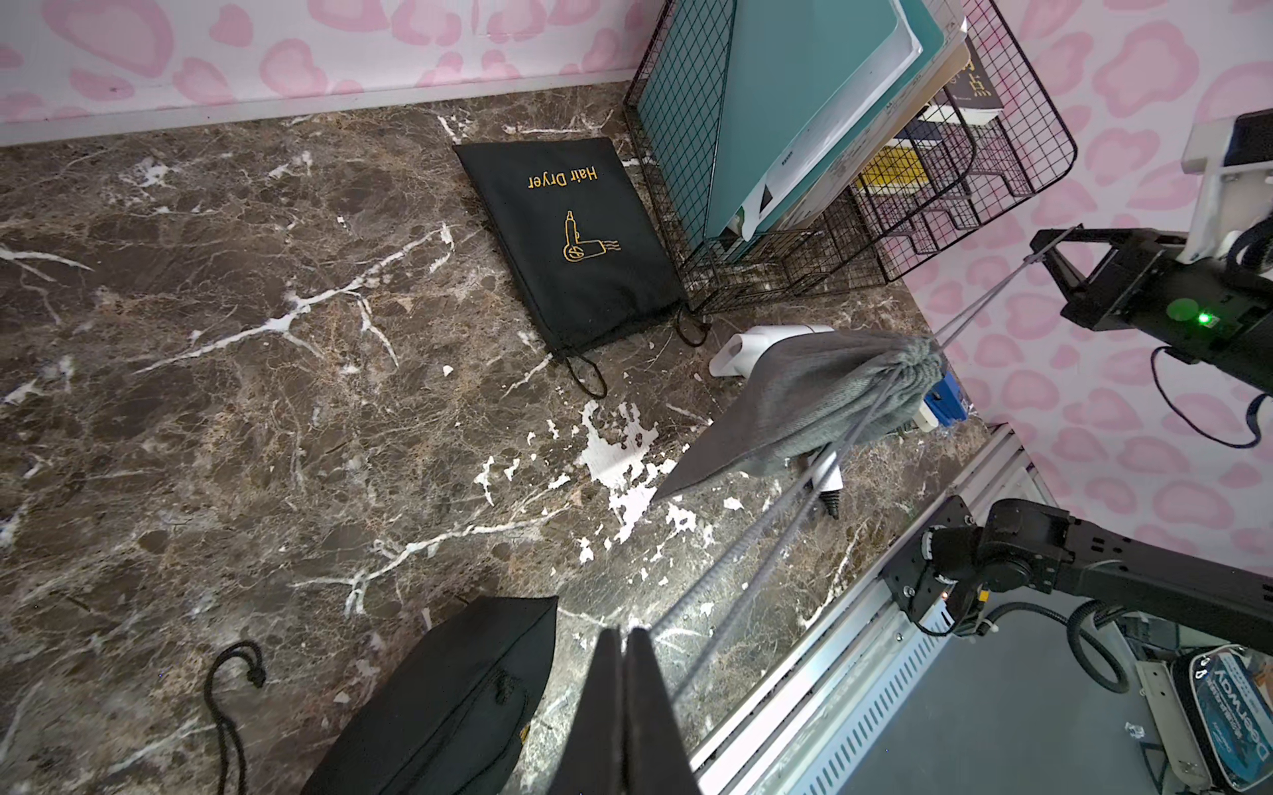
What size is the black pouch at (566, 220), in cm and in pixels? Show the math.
True size ~ 23.7 cm
Edges: (527, 141), (624, 335)
Size in pixels = sqrt((624 - 527)**2 + (335 - 141)**2) = 217 px
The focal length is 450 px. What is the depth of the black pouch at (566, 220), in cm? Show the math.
Depth = focal length * true size / size in pixels = 450 * 23.7 / 217 = 49.1 cm
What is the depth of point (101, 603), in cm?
30.7
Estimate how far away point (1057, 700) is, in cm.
61.8
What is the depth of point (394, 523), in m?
0.384
